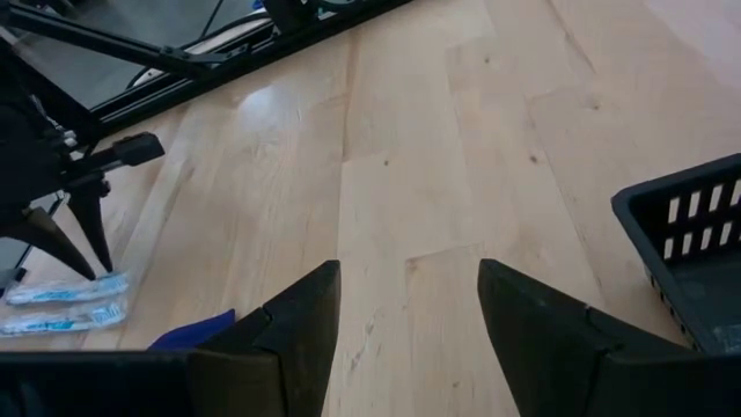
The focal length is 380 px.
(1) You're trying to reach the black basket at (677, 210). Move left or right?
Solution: Right.
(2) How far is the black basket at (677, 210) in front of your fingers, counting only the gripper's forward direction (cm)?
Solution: 3.5 cm.
